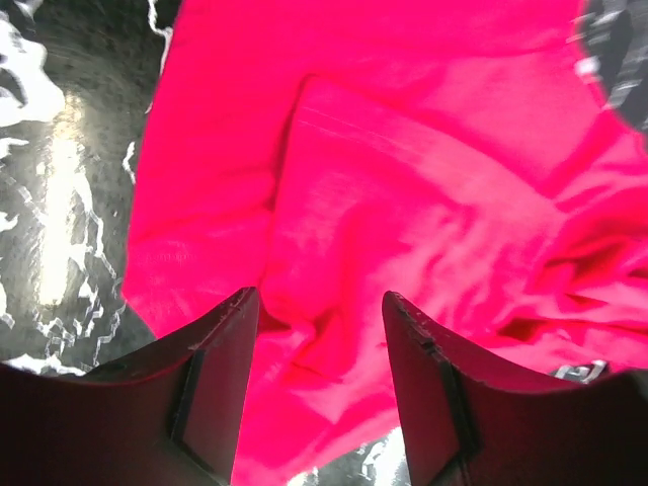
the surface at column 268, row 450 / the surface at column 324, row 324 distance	9.1 cm
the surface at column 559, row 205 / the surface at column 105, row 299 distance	29.7 cm
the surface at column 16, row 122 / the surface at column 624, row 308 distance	39.6 cm
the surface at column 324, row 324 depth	24.0 cm
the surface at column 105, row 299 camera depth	20.0 cm
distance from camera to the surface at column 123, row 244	19.4 cm
